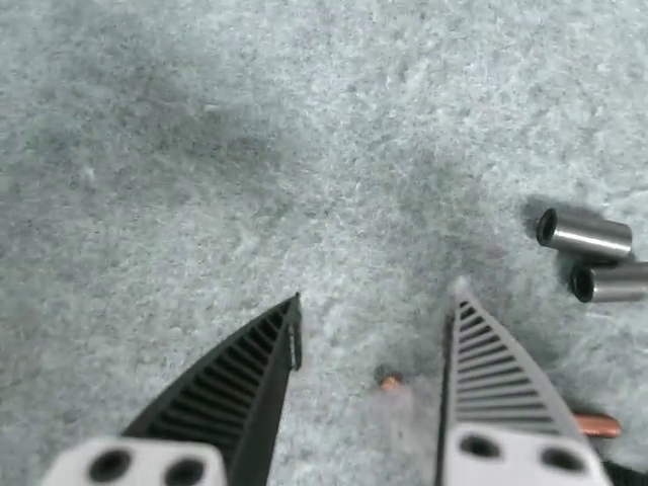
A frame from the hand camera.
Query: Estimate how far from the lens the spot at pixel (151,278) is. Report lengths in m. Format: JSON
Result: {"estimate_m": 0.208}
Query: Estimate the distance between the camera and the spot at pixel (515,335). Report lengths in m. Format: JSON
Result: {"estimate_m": 0.208}
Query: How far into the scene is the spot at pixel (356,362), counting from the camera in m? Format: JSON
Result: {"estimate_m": 0.206}
